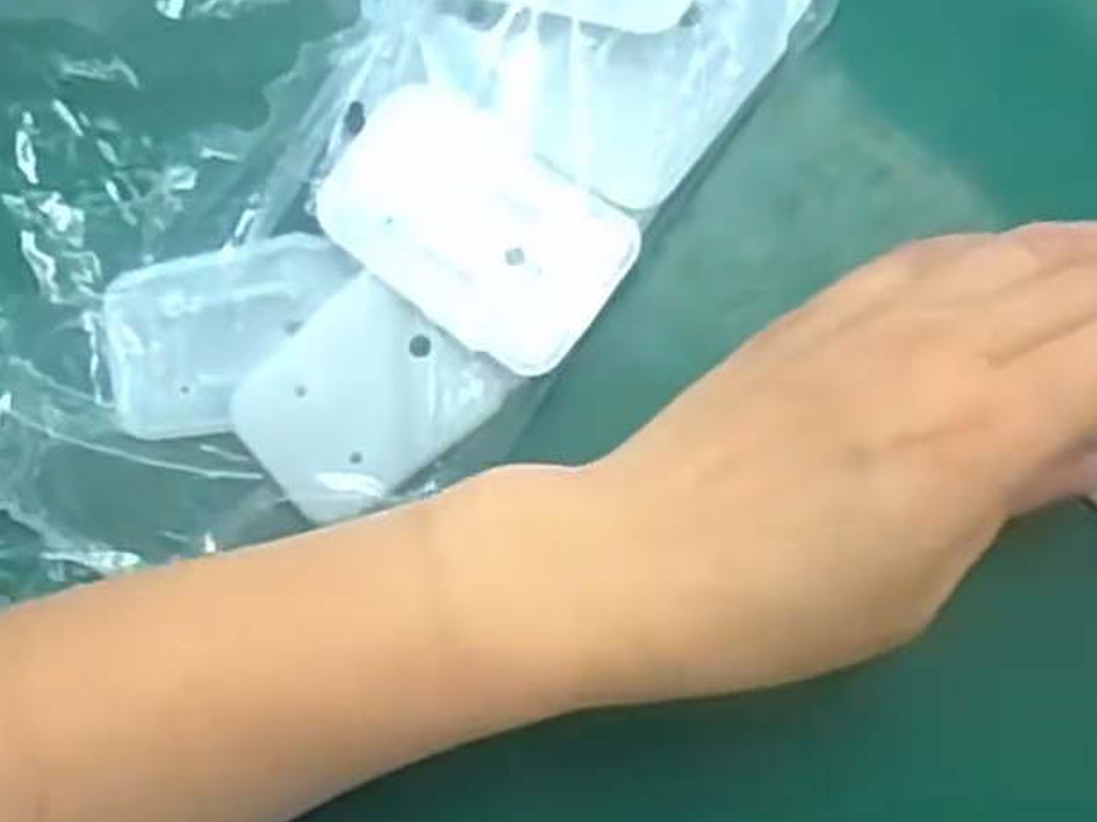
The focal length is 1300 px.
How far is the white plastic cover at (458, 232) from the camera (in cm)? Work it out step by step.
Opposite edges: (352, 140), (596, 318)
Actual size ≈ 7.0 cm
Size in pixels = √((596 - 352)² + (318 - 140)²) = 302 px
Distance = focal length · actual size / size in pixels = 1300 · 7.0 / 302 = 30.1 cm
